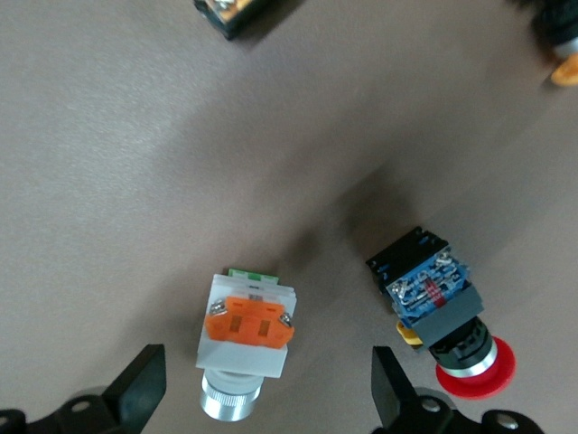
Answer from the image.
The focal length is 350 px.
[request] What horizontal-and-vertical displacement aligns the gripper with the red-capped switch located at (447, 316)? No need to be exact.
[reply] 3 inches to the right; 1 inch up
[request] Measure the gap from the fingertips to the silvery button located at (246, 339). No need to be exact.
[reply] 1 inch
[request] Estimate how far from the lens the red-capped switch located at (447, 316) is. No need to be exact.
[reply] 6 inches
